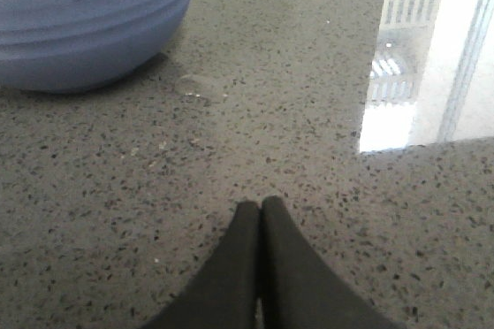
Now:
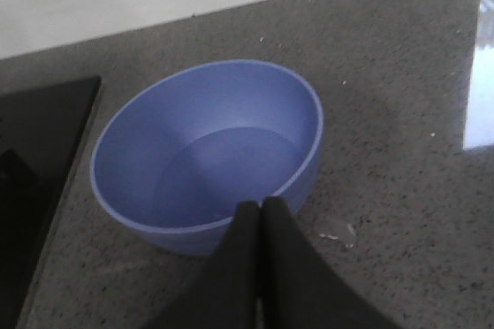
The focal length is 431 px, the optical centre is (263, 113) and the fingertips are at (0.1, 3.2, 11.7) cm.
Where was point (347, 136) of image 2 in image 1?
[235, 20]
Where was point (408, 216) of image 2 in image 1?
[289, 79]
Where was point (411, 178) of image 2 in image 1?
[298, 51]
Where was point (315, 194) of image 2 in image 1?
[184, 60]
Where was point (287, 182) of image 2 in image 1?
out of view
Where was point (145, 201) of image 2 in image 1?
out of view
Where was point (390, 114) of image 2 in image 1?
[285, 6]
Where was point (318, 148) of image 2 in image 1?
out of view
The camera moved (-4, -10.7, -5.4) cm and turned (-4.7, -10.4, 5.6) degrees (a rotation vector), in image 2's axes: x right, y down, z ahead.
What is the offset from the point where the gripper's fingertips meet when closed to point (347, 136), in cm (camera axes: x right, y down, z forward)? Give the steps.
Same point in image 1: (235, 20)
Lens distortion: small
Without the rotation = (235, 20) rotated by (4.7, 10.4, -5.6) degrees = (303, -19)
Parallax in y = -19 − 136 = -155 px
Pixels from centre = -19 − 113 = -132 px
Depth = (focal length × move down − pixels from centre × move ahead) / parallax = (431 × (-10.7) − (-132) × (-5.4)) / (-155) = (-4611.7 − 712.8) / (-155) = -5324.5 / (-155) = 34.4 cm
Right of the camera = (x − centre x) × depth / focal length = (347 − 263) × 34.4 / 431 = 6.7 cm
Down from the camera = (y − centre y) × depth / focal length = (136 − 113) × 34.4 / 431 = 1.8 cm
From the fingertips = (right, down, depth) − fingertips = (6.7, 1.8, 34.4) − (0.1, 3.2, 11.7) = (6.6, -1.4, 22.7) cm
If I closed now, would that point be between the fingertips? no
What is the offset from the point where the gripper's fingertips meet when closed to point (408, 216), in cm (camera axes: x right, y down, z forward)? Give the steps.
Same point in image 1: (289, 79)
Lens distortion: small
Without the rotation = (289, 79) rotated by (4.7, 10.4, -5.6) degrees = (364, 35)
Parallax in y = 35 − 216 = -181 px
Pixels from centre = 35 − 113 = -78 px
Depth = (focal length × move down − pixels from centre × move ahead) / parallax = (431 × (-10.7) − (-78) × (-5.4)) / (-181) = (-4611.7 − 421.2) / (-181) = -5032.9 / (-181) = 27.8 cm
Right of the camera ≈ 9.3 cm
Down from the camera ≈ 6.5 cm
From the fingertips = (right, down, depth) − fingertips = (9.3, 6.5, 27.8) − (0.1, 3.2, 11.7) = (9.2, 3.3, 16.1) cm
If I closed now, would that point be between the fingertips? no
